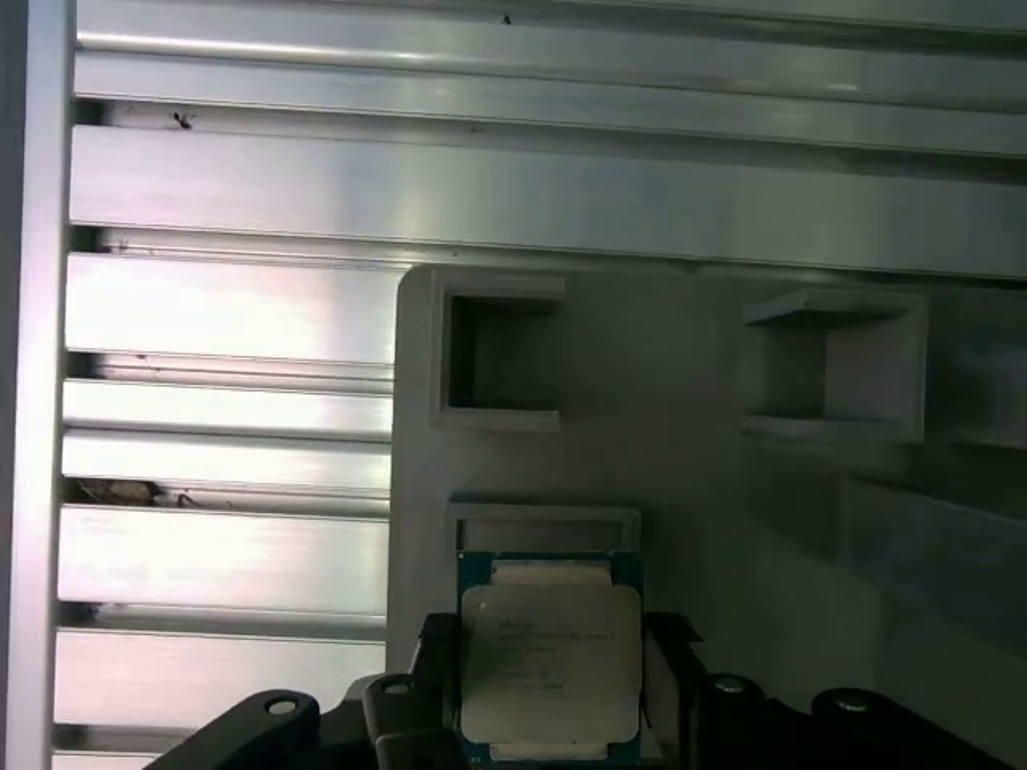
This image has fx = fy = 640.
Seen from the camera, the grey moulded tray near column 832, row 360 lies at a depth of 19 cm.
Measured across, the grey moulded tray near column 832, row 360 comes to 5 cm.
